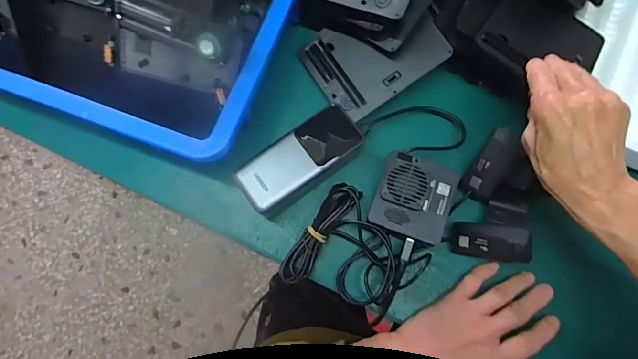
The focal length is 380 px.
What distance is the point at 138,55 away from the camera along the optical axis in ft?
1.170

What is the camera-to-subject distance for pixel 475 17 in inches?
15.67

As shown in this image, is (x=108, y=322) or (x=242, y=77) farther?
(x=108, y=322)

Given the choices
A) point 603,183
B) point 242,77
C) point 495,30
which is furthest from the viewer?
point 495,30

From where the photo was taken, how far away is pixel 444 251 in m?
0.399

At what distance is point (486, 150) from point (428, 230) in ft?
0.340

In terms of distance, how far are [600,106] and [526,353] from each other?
0.732ft

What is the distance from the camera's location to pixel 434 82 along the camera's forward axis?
1.463ft

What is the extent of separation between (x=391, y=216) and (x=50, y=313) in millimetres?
1240

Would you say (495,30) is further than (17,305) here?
No

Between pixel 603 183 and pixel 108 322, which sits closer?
pixel 603 183

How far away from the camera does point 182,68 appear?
35.6 cm

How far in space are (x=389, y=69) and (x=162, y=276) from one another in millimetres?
1020

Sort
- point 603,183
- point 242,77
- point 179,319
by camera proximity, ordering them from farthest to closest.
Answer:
point 179,319, point 242,77, point 603,183

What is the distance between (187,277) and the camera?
1.159 metres

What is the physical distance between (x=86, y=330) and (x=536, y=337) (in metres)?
1.228

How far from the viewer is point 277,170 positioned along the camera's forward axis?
37.0 cm

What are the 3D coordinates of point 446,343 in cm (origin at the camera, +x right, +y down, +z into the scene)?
(11.7, 15.1, 34.9)

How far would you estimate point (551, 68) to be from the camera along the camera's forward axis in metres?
0.330

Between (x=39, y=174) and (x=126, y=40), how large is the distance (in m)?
1.172

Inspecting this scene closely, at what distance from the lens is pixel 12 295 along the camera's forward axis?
1160 mm

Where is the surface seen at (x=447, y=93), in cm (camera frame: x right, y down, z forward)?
(14.7, -9.9, 43.7)

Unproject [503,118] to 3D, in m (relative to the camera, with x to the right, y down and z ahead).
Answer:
(0.193, -0.064, 0.398)
